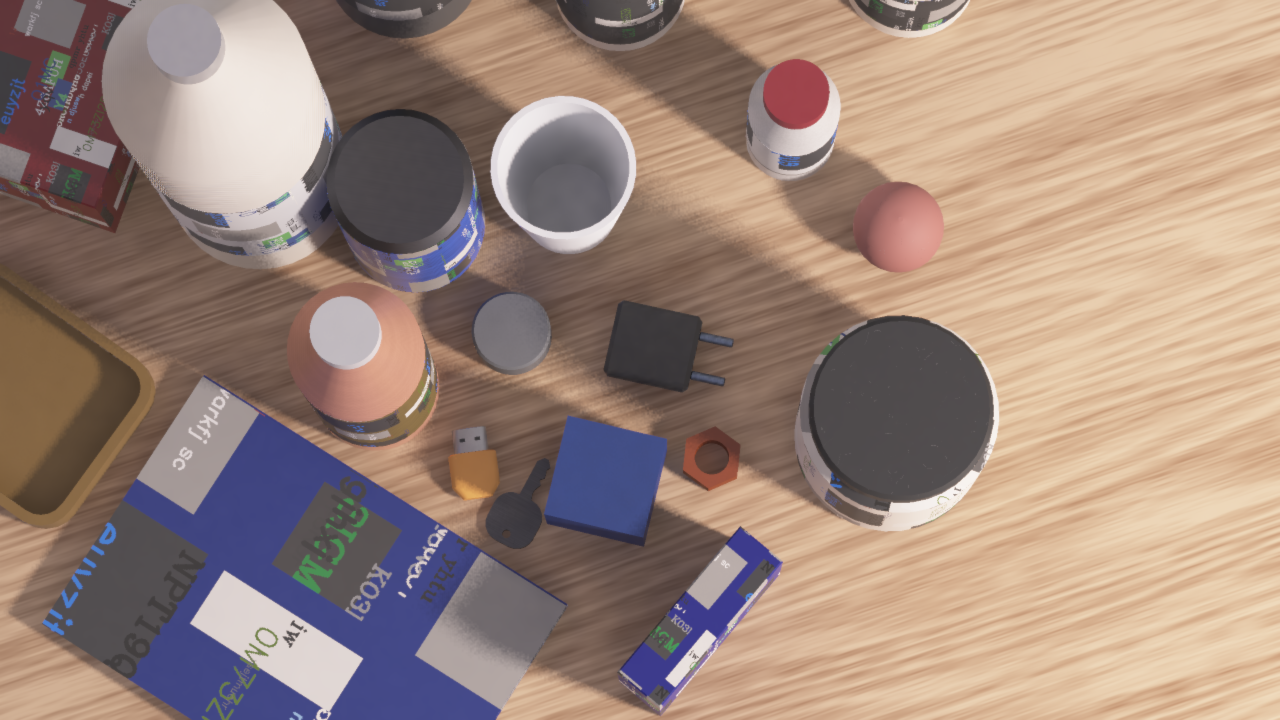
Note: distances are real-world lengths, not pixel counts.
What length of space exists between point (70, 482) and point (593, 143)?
0.295 m

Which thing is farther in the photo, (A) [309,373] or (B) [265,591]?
(B) [265,591]

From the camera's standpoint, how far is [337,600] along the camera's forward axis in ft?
6.393

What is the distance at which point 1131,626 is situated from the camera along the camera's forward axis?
76.98 inches

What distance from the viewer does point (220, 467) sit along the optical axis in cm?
195.8

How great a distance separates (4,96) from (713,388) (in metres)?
0.358

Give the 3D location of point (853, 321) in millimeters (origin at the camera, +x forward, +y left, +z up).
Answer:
(1976, -101, 18)

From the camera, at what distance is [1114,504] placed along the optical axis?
1963 millimetres

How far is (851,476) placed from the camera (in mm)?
1851

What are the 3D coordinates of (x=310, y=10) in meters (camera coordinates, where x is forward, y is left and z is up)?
(1.999, 0.158, 0.168)

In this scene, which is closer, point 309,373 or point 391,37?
point 309,373

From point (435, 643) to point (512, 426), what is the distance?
0.360ft

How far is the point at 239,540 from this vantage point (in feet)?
6.407

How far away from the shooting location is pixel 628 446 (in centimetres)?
192.1

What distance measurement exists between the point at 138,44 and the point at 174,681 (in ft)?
1.171

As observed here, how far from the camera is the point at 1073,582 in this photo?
1958 millimetres

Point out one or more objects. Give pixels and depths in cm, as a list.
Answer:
- jar [895,422]: 185.5 cm
- book [294,586]: 195.0 cm
